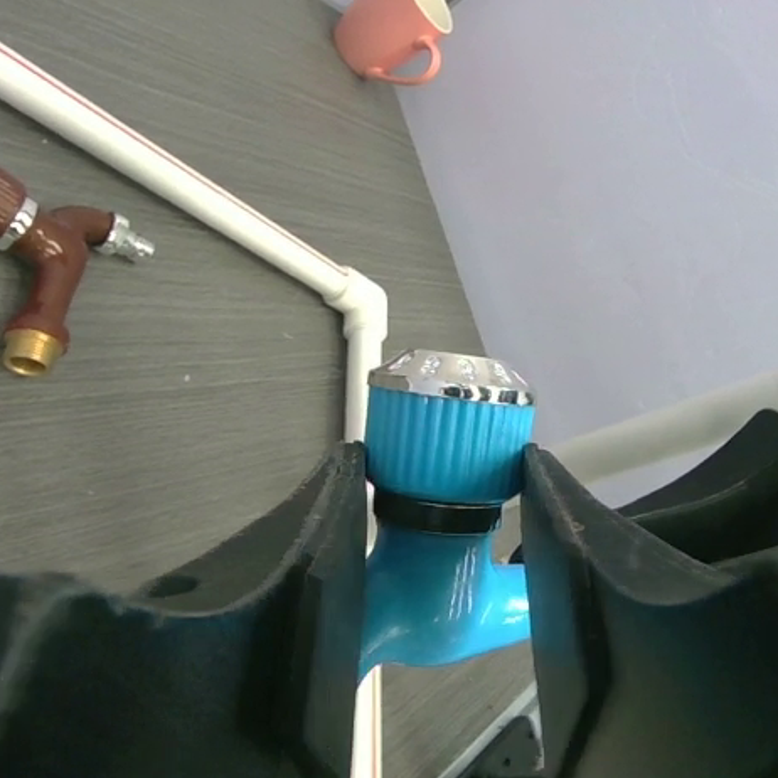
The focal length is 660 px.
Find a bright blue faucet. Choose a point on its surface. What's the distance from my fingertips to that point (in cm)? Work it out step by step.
Where the fingertips would meet: pixel (448, 468), depth: about 14.9 cm
Bright blue faucet: pixel (452, 416), depth: about 13.5 cm
Ahead = object depth - fingertip depth = 13.5 - 14.9 = -1.4 cm
Right of the fingertips: about 0.1 cm
Down from the fingertips: about -1.2 cm
Total distance = sqrt(ahead^2 + right^2 + down^2) = sqrt((-1.4)^2 + 0.1^2 + (-1.2)^2) = 1.8 cm
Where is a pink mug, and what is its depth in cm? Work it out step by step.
Pixel: (396, 21)
Opposite edges: (334, 32), (448, 32)
Size in the image = 448 - 334 = 114 px
Real size: about 12.0 cm
Distance = focal length * real size / size in the image = 660 * 12.0 / 114 = 69.5 cm
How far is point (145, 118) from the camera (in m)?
0.435
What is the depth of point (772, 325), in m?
0.613
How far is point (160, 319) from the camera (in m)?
0.390
